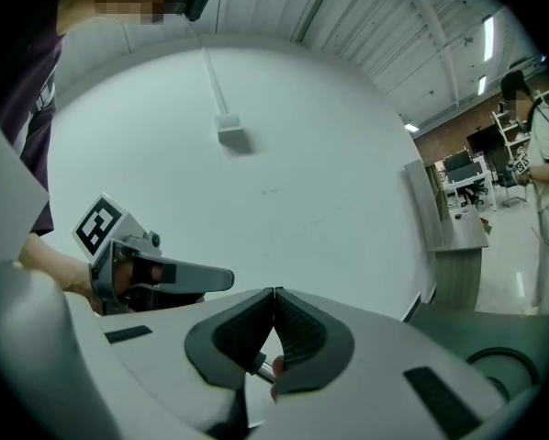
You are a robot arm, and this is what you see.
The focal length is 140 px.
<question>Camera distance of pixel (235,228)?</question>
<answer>Around 40.6 centimetres</answer>
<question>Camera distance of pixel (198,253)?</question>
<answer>Around 36.5 centimetres</answer>
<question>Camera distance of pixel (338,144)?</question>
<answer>Around 58.2 centimetres</answer>
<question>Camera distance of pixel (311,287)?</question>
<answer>Around 45.0 centimetres</answer>
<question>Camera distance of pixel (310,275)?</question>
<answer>Around 45.5 centimetres</answer>
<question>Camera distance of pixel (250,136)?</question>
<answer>Around 45.7 centimetres</answer>
